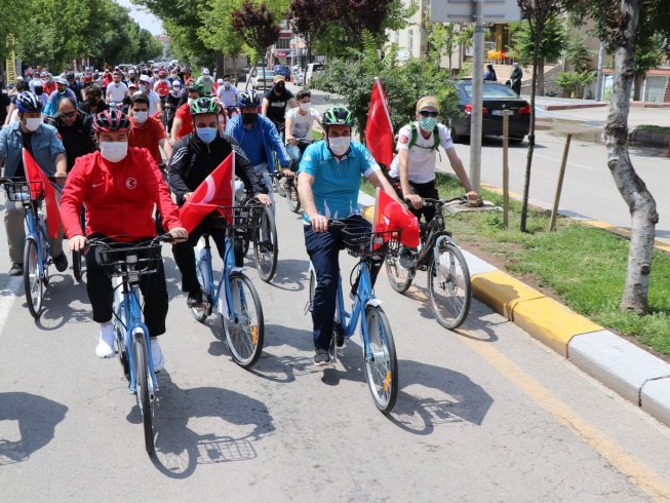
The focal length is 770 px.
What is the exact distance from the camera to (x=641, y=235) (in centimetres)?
629

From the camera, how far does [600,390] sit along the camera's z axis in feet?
17.8

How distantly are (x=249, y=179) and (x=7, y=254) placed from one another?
4438 millimetres

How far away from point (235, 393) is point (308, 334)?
136 centimetres

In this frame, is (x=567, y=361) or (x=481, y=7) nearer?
(x=567, y=361)

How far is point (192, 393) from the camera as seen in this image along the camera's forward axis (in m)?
5.38

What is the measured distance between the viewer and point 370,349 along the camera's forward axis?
5.20 m

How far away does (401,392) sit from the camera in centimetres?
538

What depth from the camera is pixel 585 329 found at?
6126 mm

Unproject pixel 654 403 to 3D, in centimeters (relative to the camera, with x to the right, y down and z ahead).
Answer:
(205, 98, 498)

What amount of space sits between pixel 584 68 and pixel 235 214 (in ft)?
143

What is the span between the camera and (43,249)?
7.67 meters

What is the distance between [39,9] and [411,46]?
2753 centimetres

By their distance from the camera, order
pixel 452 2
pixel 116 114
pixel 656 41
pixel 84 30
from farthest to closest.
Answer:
pixel 84 30 → pixel 656 41 → pixel 452 2 → pixel 116 114

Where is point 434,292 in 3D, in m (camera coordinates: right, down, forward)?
(0.90, 0.37, 7.01)

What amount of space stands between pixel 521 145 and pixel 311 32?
15.9 m

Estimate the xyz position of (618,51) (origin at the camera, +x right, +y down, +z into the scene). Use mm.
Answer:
(2356, -1661, 6460)

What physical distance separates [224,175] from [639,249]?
3405 mm

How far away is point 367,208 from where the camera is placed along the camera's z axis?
11.5 meters

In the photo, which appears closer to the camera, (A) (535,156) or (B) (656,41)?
(A) (535,156)

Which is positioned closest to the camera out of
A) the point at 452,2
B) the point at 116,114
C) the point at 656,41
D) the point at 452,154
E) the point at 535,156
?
the point at 116,114

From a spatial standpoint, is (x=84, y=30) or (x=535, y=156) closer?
(x=535, y=156)

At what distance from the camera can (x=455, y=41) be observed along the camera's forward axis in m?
18.7
